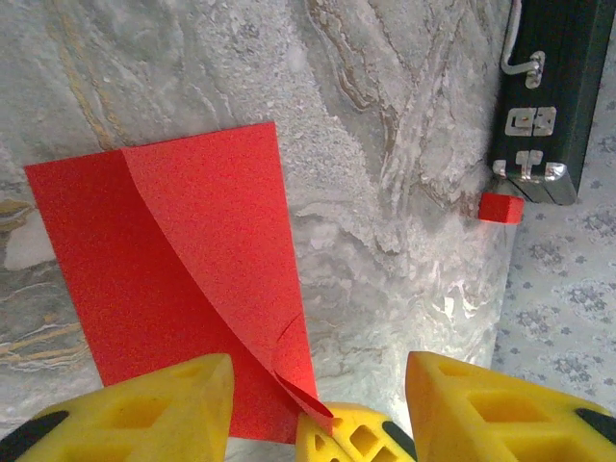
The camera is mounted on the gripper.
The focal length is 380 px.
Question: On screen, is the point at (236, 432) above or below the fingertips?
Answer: below

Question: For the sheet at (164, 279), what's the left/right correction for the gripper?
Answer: 5.8 cm to the left

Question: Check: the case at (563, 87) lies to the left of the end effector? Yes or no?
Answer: no

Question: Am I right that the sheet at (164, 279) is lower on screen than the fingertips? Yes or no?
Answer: no

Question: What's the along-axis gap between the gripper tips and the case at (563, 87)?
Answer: approx. 30.6 cm

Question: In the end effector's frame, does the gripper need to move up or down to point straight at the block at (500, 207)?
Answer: down

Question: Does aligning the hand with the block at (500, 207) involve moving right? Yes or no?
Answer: yes

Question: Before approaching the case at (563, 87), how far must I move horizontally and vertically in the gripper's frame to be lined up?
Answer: 22.9 cm to the right, 4.3 cm up

